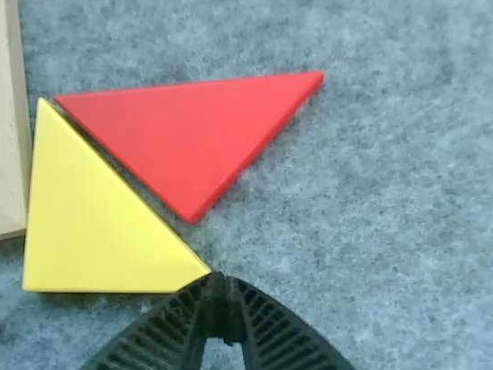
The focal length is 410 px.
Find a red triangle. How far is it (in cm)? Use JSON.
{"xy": [185, 137], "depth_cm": 13.8}
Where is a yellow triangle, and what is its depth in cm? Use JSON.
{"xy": [95, 239], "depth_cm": 13.3}
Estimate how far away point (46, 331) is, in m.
0.14
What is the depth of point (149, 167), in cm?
13.8
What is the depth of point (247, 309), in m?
0.11
